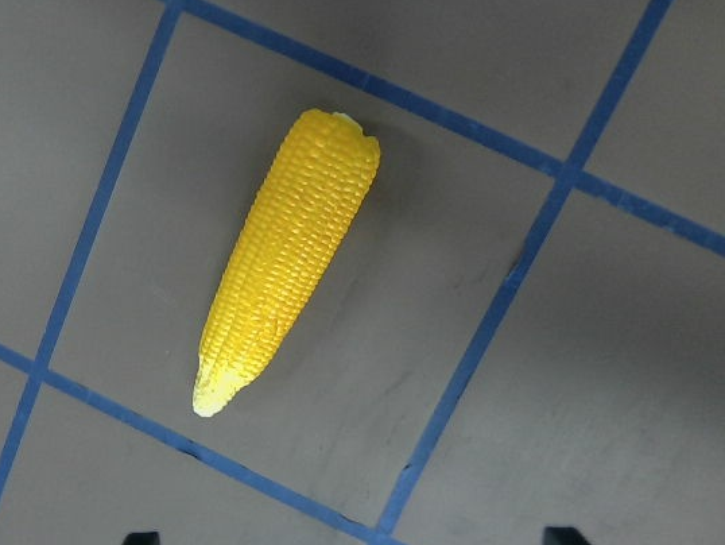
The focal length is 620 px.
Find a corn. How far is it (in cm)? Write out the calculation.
Location: (313, 190)
Edge pixels: (201, 414), (349, 117)
Apparent size = sqrt((349 - 201)**2 + (414 - 117)**2) = 332 px
Real size ~ 18.2 cm
Distance from the camera = focal length * real size / apparent size = 620 * 18.2 / 332 = 34.0 cm
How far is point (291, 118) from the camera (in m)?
0.352
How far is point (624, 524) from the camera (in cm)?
36.0
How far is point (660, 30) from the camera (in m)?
0.318
